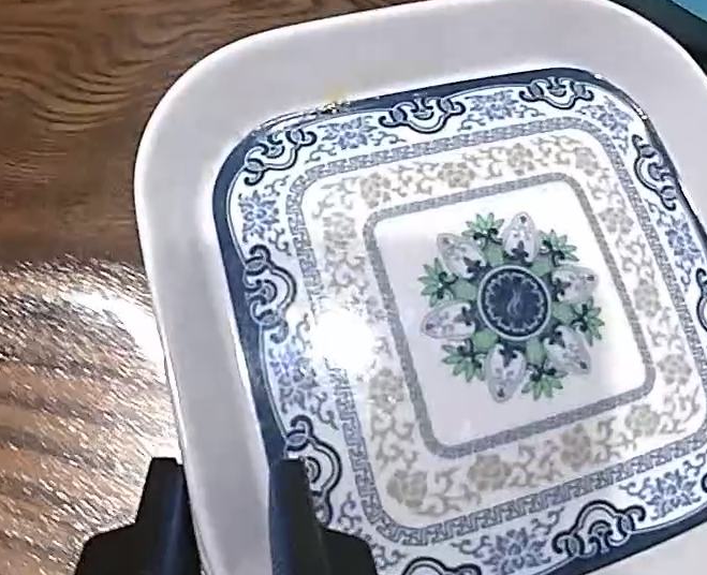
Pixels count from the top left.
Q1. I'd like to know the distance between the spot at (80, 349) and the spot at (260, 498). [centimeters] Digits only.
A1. 5.8

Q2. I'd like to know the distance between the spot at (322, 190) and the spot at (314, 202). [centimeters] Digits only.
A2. 0.4

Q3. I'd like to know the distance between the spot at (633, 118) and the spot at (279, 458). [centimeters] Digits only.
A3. 12.5

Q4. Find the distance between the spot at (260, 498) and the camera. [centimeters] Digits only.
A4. 12.0

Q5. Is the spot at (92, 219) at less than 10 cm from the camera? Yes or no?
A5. No

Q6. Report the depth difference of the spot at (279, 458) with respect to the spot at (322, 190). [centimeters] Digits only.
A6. -2.3

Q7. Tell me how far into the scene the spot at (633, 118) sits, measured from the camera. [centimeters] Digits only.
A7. 16.1

